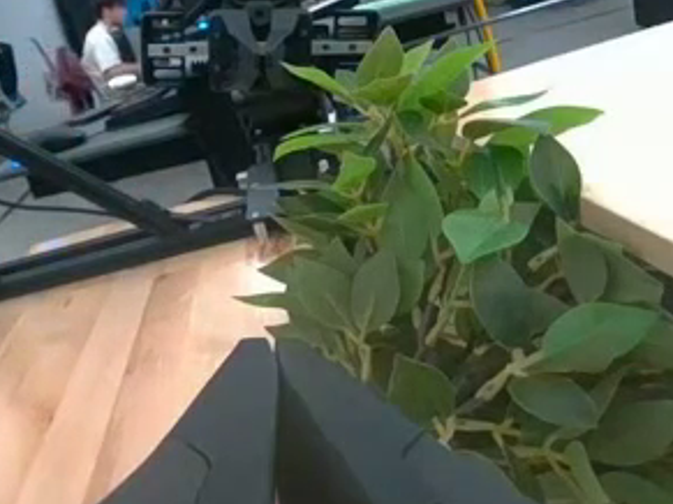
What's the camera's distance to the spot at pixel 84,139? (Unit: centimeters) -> 115.3 cm
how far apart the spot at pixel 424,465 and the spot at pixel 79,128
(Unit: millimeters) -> 1267 mm
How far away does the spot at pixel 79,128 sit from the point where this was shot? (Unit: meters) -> 1.232 m
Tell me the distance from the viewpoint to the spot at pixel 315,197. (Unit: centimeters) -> 30.5 cm
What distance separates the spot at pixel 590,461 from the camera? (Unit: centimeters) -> 24.2 cm
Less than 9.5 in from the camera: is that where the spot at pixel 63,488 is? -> No
